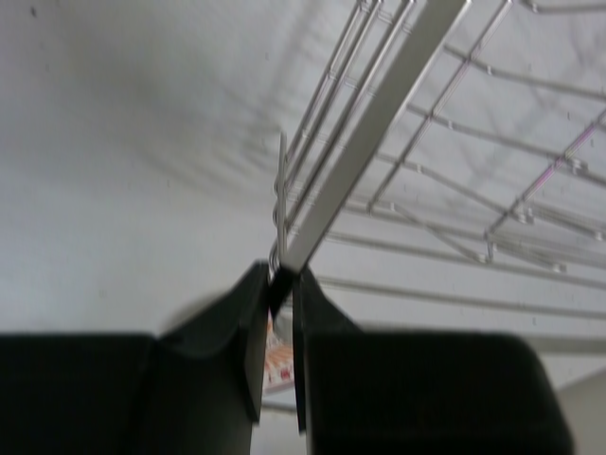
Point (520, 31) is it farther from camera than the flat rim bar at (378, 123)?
yes
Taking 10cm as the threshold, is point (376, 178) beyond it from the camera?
yes
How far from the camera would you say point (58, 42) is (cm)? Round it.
I'd say 17cm.
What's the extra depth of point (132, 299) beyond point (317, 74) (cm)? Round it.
It's 10cm farther away.
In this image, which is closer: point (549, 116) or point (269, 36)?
Pretty sure it's point (269, 36).
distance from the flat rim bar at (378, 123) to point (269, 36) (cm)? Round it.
Around 11cm.
